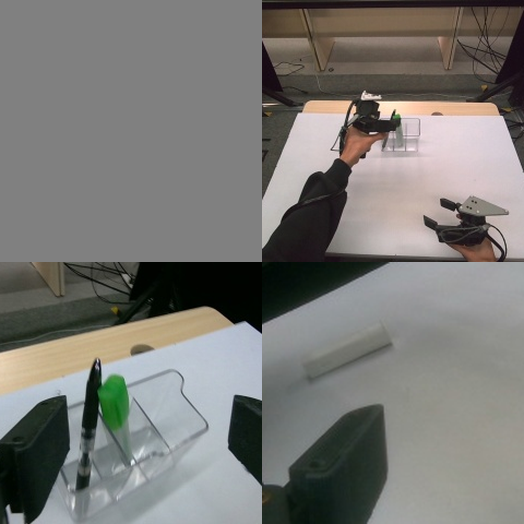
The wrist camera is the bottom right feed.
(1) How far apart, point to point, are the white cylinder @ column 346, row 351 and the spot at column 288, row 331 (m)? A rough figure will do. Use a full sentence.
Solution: The distance from the white cylinder @ column 346, row 351 to the spot at column 288, row 331 is 0.16 metres.
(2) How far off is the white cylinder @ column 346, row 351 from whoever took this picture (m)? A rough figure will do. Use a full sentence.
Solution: From where the picture was taken, the white cylinder @ column 346, row 351 is about 0.35 metres away.
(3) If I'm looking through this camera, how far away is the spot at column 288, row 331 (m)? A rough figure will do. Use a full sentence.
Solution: Relative to the camera, the spot at column 288, row 331 sits at a depth of 0.47 metres.
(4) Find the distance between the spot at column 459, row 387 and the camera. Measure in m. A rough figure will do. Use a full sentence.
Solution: Along the camera's viewing axis, the spot at column 459, row 387 is 0.26 metres out.
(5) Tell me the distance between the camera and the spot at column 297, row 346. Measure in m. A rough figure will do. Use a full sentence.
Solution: From where the picture was taken, the spot at column 297, row 346 is about 0.43 metres away.
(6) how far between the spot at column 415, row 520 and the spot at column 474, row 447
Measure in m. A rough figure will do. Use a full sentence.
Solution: The distance of the spot at column 415, row 520 from the spot at column 474, row 447 is about 0.06 metres.
